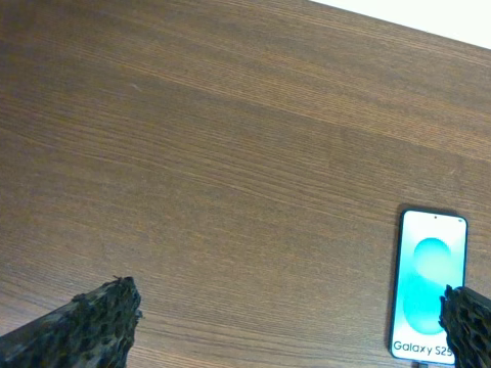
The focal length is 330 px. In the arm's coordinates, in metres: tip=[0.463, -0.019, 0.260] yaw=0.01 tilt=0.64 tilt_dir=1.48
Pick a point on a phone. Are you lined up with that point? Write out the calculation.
Phone: pixel (431, 266)
Where the gripper would land if lowered vertically: (276, 260)
Offset right in the picture ~ 0.170 m
Offset up in the picture ~ -0.005 m
Picture right, in the arm's axes = (cos(yaw), sin(yaw)) = (cos(0.01), sin(0.01)) = (1.000, 0.010)
Picture up, in the arm's axes = (-sin(yaw), cos(yaw)) = (-0.010, 1.000)
Move = offset right * picture right + offset up * picture up = 0.170 * (1.000, 0.010) + (-0.005) * (-0.010, 1.000) = (0.170, -0.003) m
Target = tip + move = (0.463, -0.019) + (0.170, -0.003) = (0.633, -0.022) m
Distance to move = sqrt(0.170**2 + (-0.003)**2) = 0.170 m
Lined up (within 0.02 m)? 0.170 >= 0.02, so no
